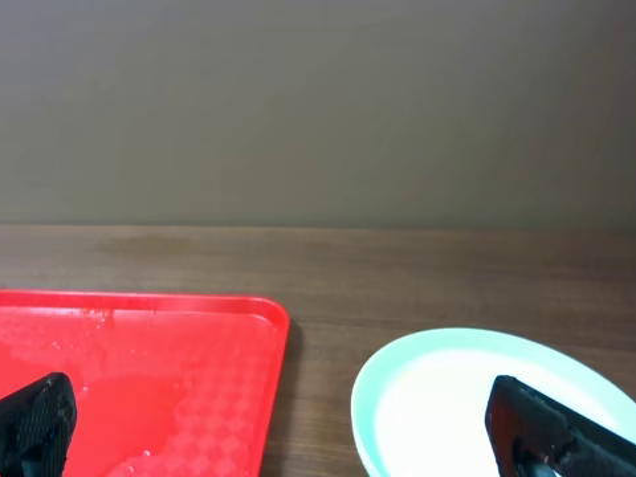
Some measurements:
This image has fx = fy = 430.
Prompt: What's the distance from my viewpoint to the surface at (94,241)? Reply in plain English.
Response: The camera is separated from the surface at (94,241) by 619 mm.

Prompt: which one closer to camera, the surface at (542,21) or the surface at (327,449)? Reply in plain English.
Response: Of the surface at (327,449) and the surface at (542,21), the one nearer the lens is the surface at (327,449).

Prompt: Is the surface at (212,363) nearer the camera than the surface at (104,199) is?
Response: yep

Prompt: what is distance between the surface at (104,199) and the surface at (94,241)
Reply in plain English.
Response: The distance of the surface at (104,199) from the surface at (94,241) is about 82 mm.

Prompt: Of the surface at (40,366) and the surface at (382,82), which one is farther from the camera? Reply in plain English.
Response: Given the surface at (382,82) and the surface at (40,366), the farther one from the lens is the surface at (382,82).

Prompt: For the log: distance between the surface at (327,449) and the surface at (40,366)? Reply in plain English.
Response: The vector from the surface at (327,449) to the surface at (40,366) has a length of 273 mm.

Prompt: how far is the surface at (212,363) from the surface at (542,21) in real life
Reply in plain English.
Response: As the crow flies, the surface at (542,21) to the surface at (212,363) is 523 mm.

